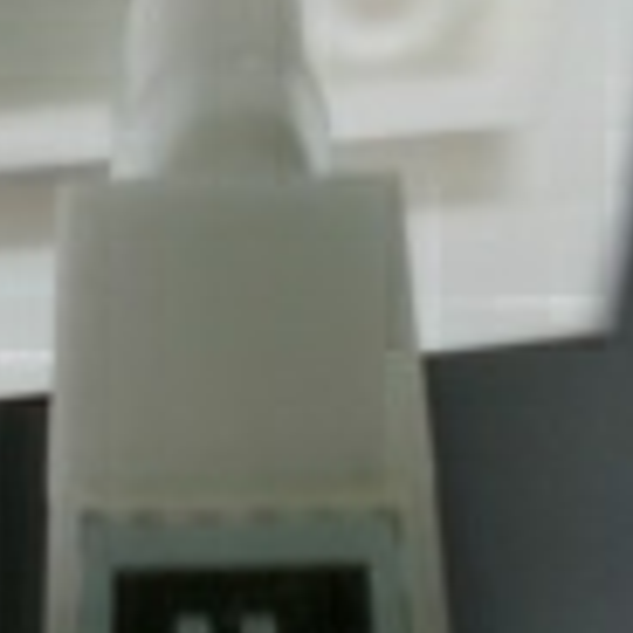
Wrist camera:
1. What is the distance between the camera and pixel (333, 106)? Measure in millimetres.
181 millimetres
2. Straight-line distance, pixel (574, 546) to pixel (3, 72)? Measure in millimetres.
163 millimetres
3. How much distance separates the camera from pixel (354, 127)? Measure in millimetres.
183 millimetres
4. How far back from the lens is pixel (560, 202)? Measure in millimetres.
197 millimetres
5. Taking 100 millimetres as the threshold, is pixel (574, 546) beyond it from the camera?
yes
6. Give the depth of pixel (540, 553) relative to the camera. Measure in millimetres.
281 millimetres
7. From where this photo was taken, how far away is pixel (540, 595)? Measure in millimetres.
287 millimetres
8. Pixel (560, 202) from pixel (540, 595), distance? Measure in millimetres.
105 millimetres
